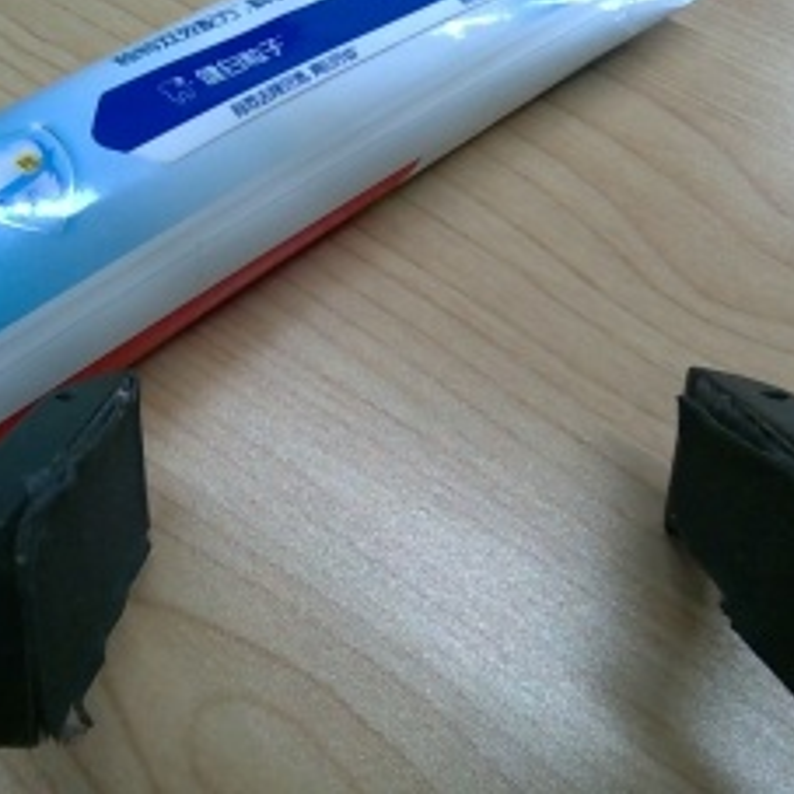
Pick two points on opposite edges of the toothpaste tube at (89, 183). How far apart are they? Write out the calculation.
Physical span ≈ 3.6 cm
Edge pixels: (39, 95), (173, 328)
Apparent span = √((173 - 39)² + (328 - 95)²) = 269 px
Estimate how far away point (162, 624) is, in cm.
10.0
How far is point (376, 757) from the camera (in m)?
0.092
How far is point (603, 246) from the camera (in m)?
0.129
